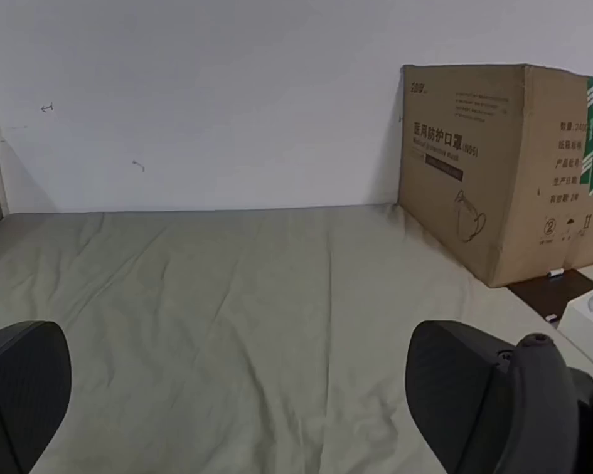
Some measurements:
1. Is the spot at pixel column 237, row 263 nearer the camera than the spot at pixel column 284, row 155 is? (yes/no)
yes
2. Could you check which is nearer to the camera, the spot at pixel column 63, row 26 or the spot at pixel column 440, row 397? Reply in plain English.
The spot at pixel column 440, row 397 is closer to the camera.
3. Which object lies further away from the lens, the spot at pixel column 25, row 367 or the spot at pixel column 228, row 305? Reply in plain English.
the spot at pixel column 228, row 305
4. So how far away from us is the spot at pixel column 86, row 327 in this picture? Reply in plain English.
Around 594 mm.
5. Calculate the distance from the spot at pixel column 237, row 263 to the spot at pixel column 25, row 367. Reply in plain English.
Close to 804 mm.
